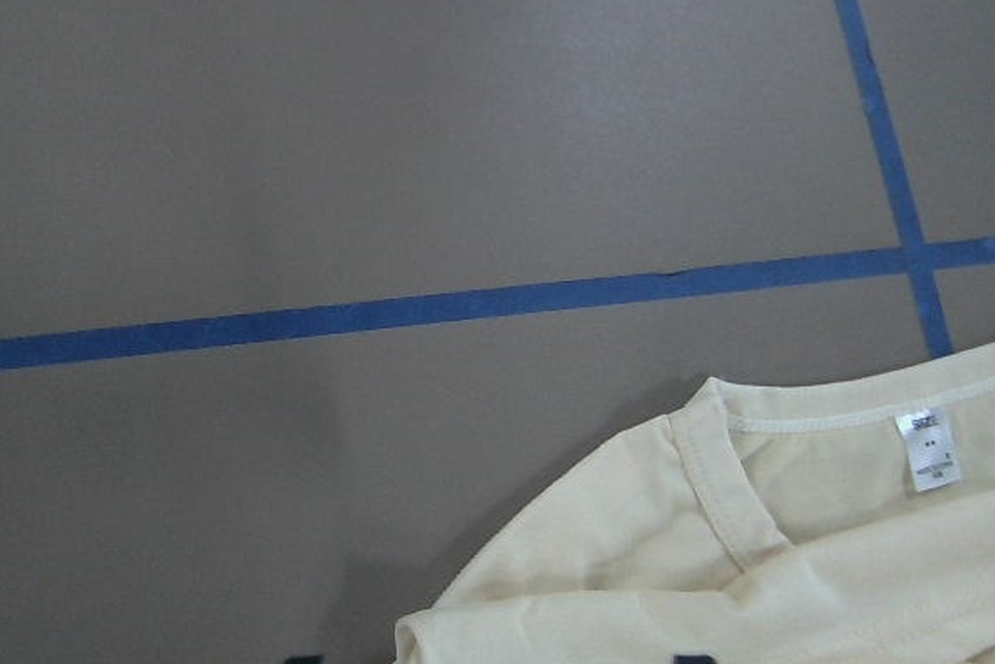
the small white label major axis length: 25 millimeters.
line length the fabric located at <750, 527> to the small white label located at <934, 464>: 72 millimeters.
